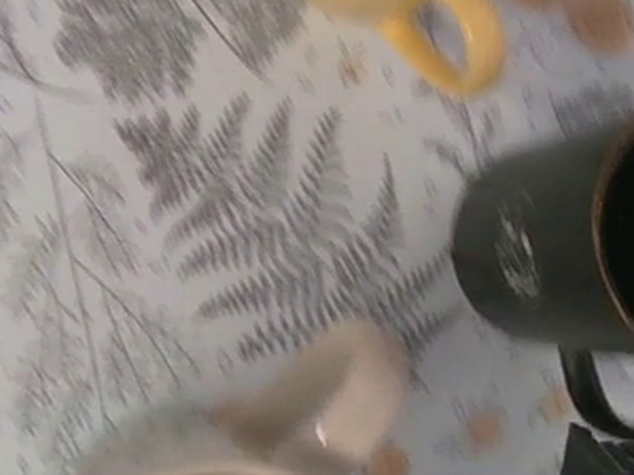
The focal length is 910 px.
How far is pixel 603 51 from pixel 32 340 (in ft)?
0.883

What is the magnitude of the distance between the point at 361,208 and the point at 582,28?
12.9 centimetres

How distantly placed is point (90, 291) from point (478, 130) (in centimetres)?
17.3

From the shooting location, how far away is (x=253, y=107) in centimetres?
36.5

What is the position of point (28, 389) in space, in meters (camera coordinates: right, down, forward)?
(-0.109, 0.057, 0.339)

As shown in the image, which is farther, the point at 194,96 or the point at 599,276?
the point at 194,96

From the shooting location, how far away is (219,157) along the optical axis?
360 millimetres

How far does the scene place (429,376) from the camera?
1.243 ft

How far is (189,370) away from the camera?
0.355 metres

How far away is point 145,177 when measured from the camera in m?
0.353

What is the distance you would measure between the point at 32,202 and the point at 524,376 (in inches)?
8.33

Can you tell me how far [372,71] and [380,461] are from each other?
0.158 metres

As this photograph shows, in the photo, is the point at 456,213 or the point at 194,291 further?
the point at 456,213

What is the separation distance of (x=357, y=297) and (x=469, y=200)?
0.060 metres

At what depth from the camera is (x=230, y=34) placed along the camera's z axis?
363 mm

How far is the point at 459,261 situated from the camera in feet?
1.235

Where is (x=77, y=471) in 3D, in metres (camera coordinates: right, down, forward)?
(-0.091, 0.088, 0.343)

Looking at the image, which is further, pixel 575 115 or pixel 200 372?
pixel 575 115

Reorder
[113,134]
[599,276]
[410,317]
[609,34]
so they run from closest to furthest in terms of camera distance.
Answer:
[599,276], [113,134], [410,317], [609,34]

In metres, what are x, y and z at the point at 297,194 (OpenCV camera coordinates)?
(-0.008, -0.018, 0.368)

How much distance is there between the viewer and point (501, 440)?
385 millimetres

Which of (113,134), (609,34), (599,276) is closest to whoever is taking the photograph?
(599,276)

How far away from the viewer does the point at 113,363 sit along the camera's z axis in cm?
34.7
